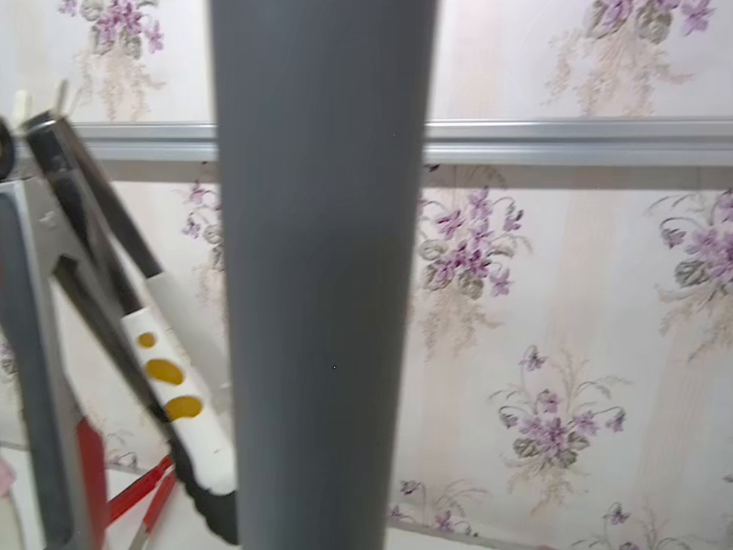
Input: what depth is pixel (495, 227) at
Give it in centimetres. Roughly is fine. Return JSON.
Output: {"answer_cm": 49}
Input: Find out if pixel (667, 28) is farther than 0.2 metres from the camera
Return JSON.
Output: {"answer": true}
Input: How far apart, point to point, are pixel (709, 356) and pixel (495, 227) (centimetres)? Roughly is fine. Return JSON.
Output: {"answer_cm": 22}
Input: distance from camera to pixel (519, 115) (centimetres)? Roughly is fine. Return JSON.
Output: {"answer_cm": 47}
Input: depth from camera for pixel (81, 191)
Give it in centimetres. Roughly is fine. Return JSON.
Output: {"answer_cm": 19}
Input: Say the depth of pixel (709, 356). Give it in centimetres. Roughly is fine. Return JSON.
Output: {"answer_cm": 48}
